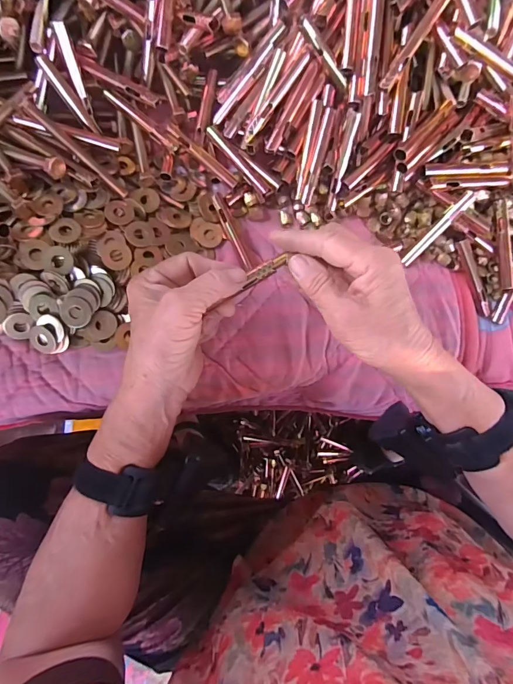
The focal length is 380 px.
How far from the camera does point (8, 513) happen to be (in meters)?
0.286

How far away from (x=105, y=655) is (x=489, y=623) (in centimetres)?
25.2

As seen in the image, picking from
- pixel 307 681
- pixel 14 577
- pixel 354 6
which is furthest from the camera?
pixel 354 6

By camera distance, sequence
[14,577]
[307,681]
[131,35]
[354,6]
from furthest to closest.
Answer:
[131,35]
[354,6]
[14,577]
[307,681]

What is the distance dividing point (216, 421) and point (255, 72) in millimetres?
552

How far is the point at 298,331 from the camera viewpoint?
0.359 meters

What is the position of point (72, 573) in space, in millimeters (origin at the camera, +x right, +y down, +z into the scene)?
(-121, 152, 254)

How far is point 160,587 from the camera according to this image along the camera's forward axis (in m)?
0.342

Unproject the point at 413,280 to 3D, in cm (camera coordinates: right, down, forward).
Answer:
(15.5, -6.1, 37.8)

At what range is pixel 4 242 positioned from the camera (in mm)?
312

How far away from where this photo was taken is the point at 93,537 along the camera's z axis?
258 millimetres

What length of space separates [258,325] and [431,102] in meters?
0.263

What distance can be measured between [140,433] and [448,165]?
0.364 m

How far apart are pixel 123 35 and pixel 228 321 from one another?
0.276 meters

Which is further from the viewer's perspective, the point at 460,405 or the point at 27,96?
the point at 27,96

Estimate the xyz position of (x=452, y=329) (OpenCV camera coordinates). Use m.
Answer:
(0.192, -0.012, 0.377)

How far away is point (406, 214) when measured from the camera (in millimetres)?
385

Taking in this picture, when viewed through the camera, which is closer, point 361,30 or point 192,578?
point 361,30

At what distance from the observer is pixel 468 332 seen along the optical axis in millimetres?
383

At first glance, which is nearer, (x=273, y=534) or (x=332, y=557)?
(x=332, y=557)

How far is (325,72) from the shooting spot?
34.2cm

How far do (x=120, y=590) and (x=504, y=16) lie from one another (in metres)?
0.548

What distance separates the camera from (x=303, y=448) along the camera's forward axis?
0.722 metres
